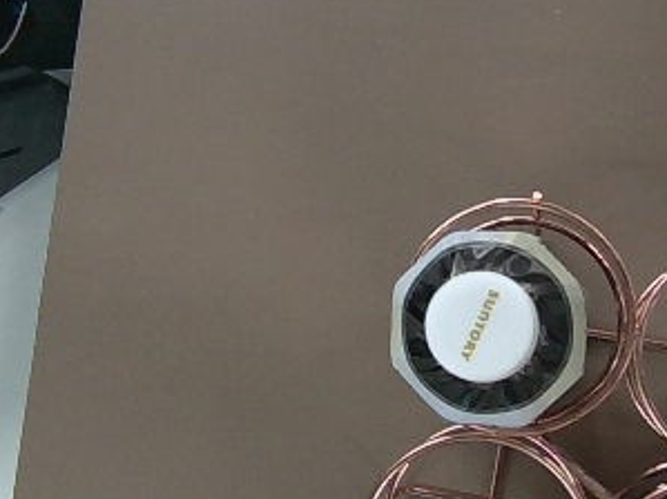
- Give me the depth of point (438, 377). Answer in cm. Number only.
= 30.4
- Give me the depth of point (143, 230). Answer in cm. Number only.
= 51.9
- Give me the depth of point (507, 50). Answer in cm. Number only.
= 49.4
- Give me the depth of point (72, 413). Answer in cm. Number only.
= 51.7
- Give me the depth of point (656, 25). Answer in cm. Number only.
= 48.1
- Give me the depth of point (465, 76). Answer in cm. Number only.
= 49.7
